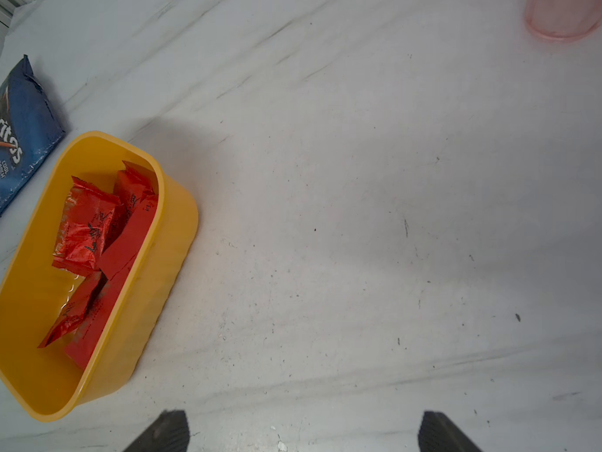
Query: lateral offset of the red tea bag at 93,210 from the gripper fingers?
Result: Left 8.6 inches
